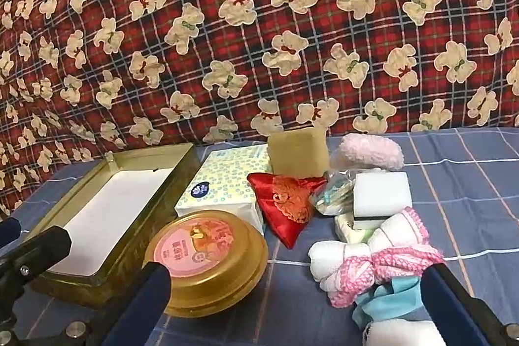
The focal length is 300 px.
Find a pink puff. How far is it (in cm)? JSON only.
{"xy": [369, 151], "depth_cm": 33.6}
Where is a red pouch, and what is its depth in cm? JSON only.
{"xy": [286, 197], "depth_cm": 31.2}
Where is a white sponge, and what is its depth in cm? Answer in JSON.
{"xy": [383, 193], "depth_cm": 27.0}
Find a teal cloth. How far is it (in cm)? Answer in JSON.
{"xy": [390, 302], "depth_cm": 19.9}
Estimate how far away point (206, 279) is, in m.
0.213
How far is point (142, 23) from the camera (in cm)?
41.6
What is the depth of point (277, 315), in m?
0.234
